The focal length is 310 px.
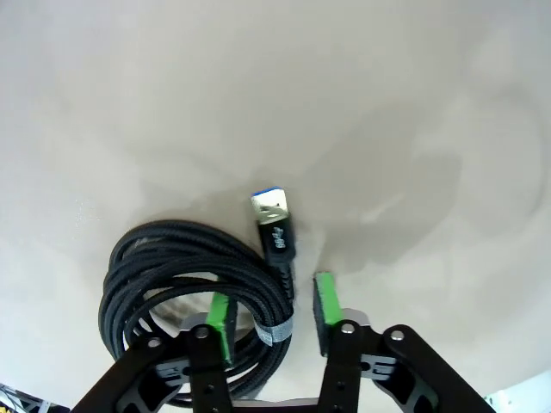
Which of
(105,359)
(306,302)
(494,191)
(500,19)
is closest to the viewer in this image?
(500,19)

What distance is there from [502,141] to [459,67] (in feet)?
0.134

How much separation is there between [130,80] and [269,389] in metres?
0.219

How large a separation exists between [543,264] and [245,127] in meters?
0.198

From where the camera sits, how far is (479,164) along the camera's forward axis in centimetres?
11.7

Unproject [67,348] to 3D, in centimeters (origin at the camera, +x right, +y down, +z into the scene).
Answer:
(-17.8, 11.6, 20.7)

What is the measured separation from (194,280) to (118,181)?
0.188ft

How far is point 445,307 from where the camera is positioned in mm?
162

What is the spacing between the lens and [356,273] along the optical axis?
0.149 meters

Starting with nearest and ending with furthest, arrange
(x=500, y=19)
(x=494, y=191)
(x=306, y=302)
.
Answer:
(x=500, y=19) < (x=494, y=191) < (x=306, y=302)

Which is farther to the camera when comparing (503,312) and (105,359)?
(105,359)

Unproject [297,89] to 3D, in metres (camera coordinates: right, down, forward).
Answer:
(0.008, -0.044, 0.107)

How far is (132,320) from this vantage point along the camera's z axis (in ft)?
0.441

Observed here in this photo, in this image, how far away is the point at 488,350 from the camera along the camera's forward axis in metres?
0.190

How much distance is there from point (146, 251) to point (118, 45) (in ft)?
0.296

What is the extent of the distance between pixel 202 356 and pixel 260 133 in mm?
82

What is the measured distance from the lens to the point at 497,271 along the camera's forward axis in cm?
14.7

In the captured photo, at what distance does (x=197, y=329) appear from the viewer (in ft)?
0.351

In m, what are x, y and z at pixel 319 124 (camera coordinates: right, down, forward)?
(0.017, -0.033, 0.113)

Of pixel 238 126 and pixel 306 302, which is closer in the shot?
pixel 238 126

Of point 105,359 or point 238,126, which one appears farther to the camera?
point 105,359

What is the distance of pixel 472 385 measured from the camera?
21.9cm

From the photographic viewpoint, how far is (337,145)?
0.117m
